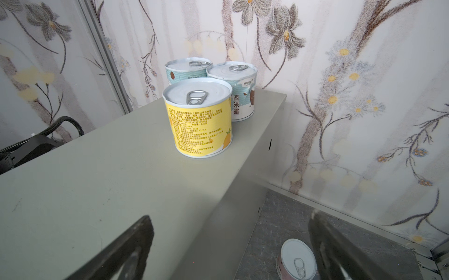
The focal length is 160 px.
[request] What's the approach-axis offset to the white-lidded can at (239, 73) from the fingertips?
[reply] Close to 18 centimetres.
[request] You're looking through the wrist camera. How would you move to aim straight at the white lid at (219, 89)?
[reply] 1 centimetre left and 5 centimetres up.
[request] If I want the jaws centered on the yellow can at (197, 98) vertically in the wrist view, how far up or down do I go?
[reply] Move 5 centimetres up.
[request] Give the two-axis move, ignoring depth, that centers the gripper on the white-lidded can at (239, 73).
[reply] 2 centimetres right and 6 centimetres up, roughly.
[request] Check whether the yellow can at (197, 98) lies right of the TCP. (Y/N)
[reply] N.
